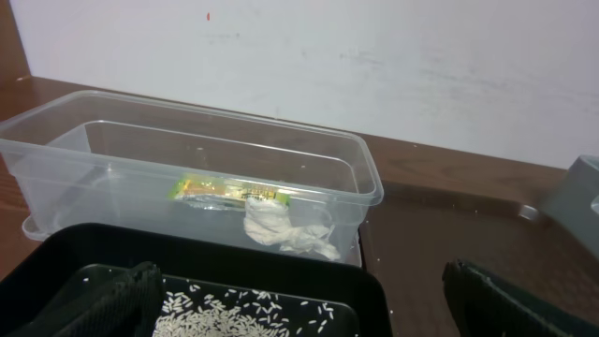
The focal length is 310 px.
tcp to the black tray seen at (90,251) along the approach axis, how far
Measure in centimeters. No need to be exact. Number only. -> 13
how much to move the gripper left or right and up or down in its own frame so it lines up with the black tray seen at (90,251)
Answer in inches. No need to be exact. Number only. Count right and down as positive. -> -7, 4
